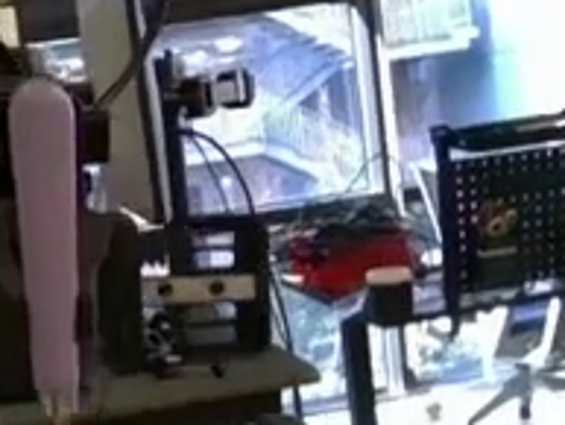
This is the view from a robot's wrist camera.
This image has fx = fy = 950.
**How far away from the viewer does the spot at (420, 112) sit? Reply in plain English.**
Looks like 3.90m.

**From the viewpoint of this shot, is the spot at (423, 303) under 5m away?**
yep

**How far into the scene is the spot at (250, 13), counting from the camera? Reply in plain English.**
It's about 3.72m away.

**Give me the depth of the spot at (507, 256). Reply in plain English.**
I'd estimate 2.38m.

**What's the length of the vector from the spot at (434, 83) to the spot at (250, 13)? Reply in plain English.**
Around 0.77m, point to point.

